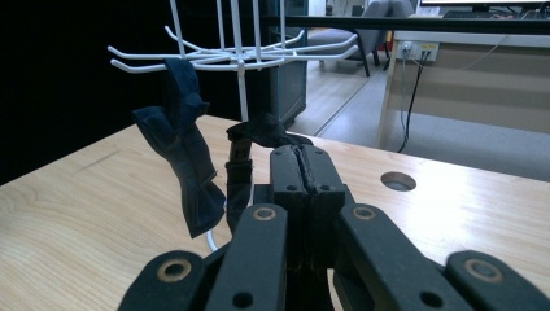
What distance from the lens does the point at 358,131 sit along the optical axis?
6.521 feet

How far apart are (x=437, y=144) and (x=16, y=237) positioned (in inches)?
79.60

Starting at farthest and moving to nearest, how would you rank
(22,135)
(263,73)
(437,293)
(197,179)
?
(263,73), (22,135), (197,179), (437,293)

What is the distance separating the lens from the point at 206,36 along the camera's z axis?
54.07 inches

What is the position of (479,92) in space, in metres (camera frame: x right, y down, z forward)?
(0.931, -0.284, 1.271)

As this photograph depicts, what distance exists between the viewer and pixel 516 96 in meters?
1.221

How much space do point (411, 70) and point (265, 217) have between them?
147.9 cm

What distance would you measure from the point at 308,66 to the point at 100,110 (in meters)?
2.833

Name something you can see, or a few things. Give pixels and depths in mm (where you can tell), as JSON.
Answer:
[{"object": "white rack", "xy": [239, 58], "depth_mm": 233}, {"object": "black strap", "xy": [263, 134]}]

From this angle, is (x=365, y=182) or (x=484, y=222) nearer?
(x=484, y=222)

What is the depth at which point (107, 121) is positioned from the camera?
117.9 centimetres

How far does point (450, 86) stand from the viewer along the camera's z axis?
130.3 cm

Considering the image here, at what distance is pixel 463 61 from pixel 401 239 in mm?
1483

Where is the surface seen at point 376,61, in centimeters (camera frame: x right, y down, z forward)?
(128.1, -117.2, 351.4)

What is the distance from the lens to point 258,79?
60.48 inches

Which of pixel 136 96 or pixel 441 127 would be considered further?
pixel 441 127

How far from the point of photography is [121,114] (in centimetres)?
123.2

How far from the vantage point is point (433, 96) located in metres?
1.357
